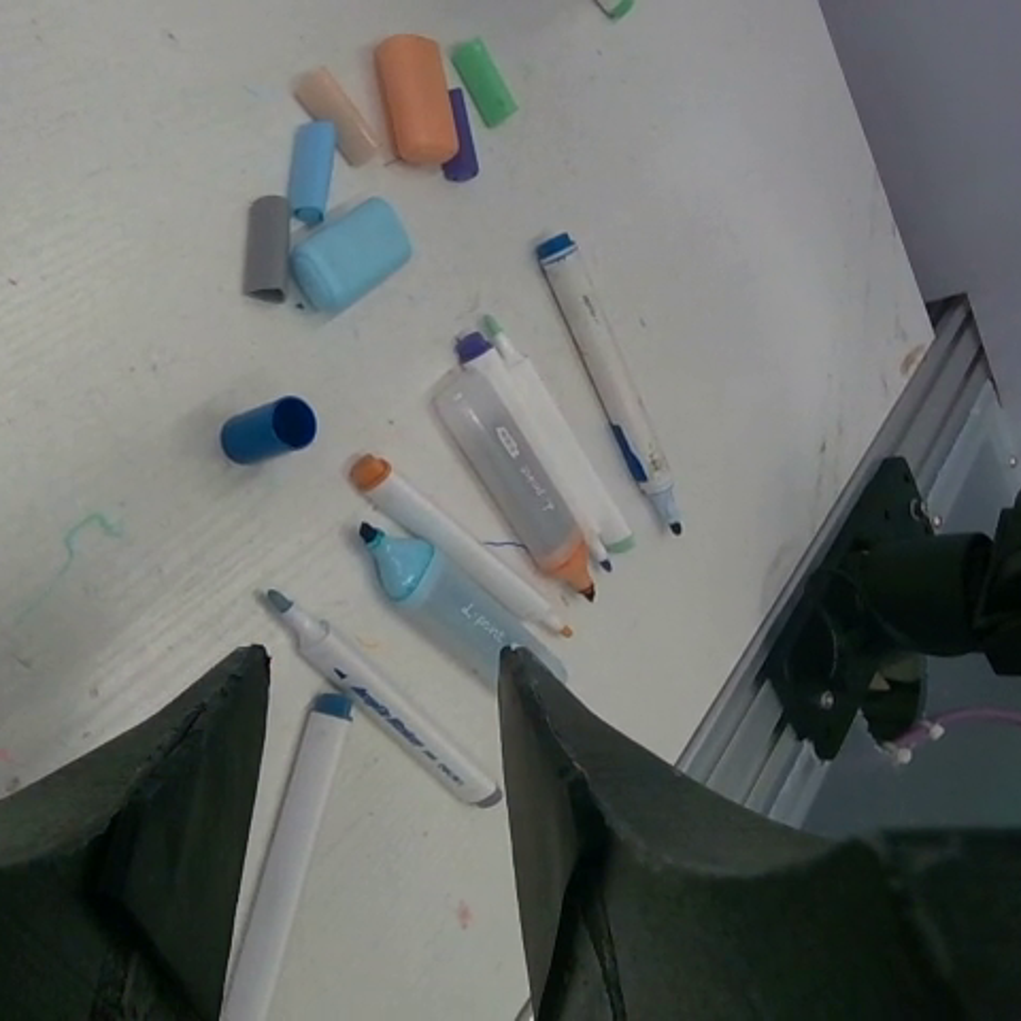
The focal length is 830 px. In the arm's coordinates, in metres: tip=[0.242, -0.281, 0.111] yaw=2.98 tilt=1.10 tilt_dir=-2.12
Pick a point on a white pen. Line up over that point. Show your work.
White pen: pixel (322, 647)
Where the gripper would land: (177, 642)
Error right in the picture ≈ 0.043 m
Error up in the picture ≈ -0.002 m
Picture right, in the arm's axes = (cos(yaw), sin(yaw)) = (cos(2.98), sin(2.98)) = (-0.987, 0.161)
Picture up, in the arm's axes = (-sin(yaw), cos(yaw)) = (-0.161, -0.987)
Move = error right × picture right + error up × picture up = 0.043 × (-0.987, 0.161) + (-0.002) × (-0.161, -0.987) = (-0.042, 0.009) m
Goal = tip + move = (0.242, -0.281) + (-0.042, 0.009) = (0.200, -0.272) m
Distance to move = √((-0.042)² + 0.009²) = 0.043 m
Already lined up (within 0.02 m)? 0.043 ≥ 0.02, so no
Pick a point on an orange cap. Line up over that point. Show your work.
Orange cap: pixel (369, 469)
Where the gripper would land: (177, 642)
Error right in the picture ≈ 0.059 m
Error up in the picture ≈ 0.054 m
Picture right, in the arm's axes = (cos(yaw), sin(yaw)) = (cos(2.98), sin(2.98)) = (-0.987, 0.161)
Picture up, in the arm's axes = (-sin(yaw), cos(yaw)) = (-0.161, -0.987)
Move = error right × picture right + error up × picture up = 0.059 × (-0.987, 0.161) + 0.054 × (-0.161, -0.987) = (-0.067, -0.044) m
Goal = tip + move = (0.242, -0.281) + (-0.067, -0.044) = (0.175, -0.325) m
Distance to move = √((-0.067)² + (-0.044)²) = 0.080 m
Already lined up (within 0.02 m)? 0.080 ≥ 0.02, so no
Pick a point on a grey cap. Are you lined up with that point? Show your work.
Grey cap: pixel (271, 213)
Where the gripper would land: (177, 642)
Error right in the picture ≈ 0.021 m
Error up in the picture ≈ 0.128 m
Picture right, in the arm's axes = (cos(yaw), sin(yaw)) = (cos(2.98), sin(2.98)) = (-0.987, 0.161)
Picture up, in the arm's axes = (-sin(yaw), cos(yaw)) = (-0.161, -0.987)
Move = error right × picture right + error up × picture up = 0.021 × (-0.987, 0.161) + 0.128 × (-0.161, -0.987) = (-0.041, -0.123) m
Goal = tip + move = (0.242, -0.281) + (-0.041, -0.123) = (0.201, -0.404) m
Distance to move = √((-0.041)² + (-0.123)²) = 0.130 m
Lined up (within 0.02 m)? 0.130 ≥ 0.02, so no
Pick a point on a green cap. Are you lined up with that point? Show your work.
Green cap: pixel (473, 62)
Where the gripper would land: (177, 642)
Error right in the picture ≈ 0.102 m
Error up in the picture ≈ 0.215 m
Picture right, in the arm's axes = (cos(yaw), sin(yaw)) = (cos(2.98), sin(2.98)) = (-0.987, 0.161)
Picture up, in the arm's axes = (-sin(yaw), cos(yaw)) = (-0.161, -0.987)
Move = error right × picture right + error up × picture up = 0.102 × (-0.987, 0.161) + 0.215 × (-0.161, -0.987) = (-0.135, -0.196) m
Goal = tip + move = (0.242, -0.281) + (-0.135, -0.196) = (0.107, -0.477) m
Distance to move = √((-0.135)² + (-0.196)²) = 0.238 m
Lined up (within 0.02 m)? 0.238 ≥ 0.02, so no
